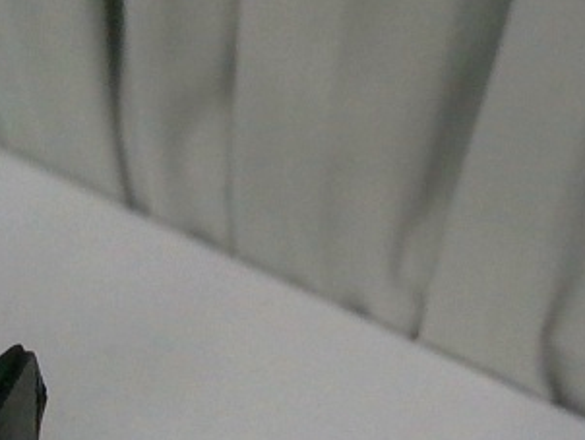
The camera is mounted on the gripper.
Question: The spot at pixel (142, 283) and the spot at pixel (227, 233): distance? Answer in inches. No need to be exact. Reply in plain English.
Answer: The real-world distance between the spot at pixel (142, 283) and the spot at pixel (227, 233) is approximately 3 in.

Question: depth of the spot at pixel (142, 283)
Answer in inches. No need to be exact. Reply in plain English.
Answer: The spot at pixel (142, 283) is at a depth of 21 in.

Question: How much distance separates the camera from the spot at pixel (132, 64)? Answer in inches. No need to be exact. Reply in plain English.
Answer: The camera is separated from the spot at pixel (132, 64) by 19 in.

